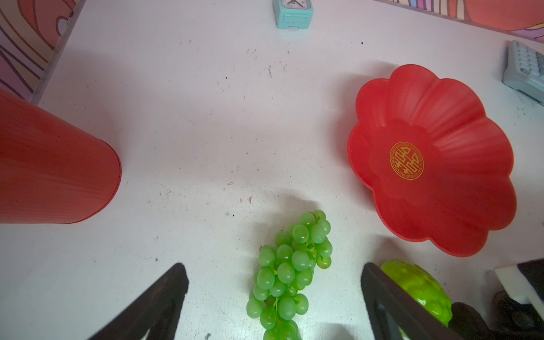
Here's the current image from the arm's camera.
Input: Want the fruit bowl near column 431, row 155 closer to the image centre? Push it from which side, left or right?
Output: right
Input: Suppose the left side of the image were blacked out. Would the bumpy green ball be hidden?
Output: no
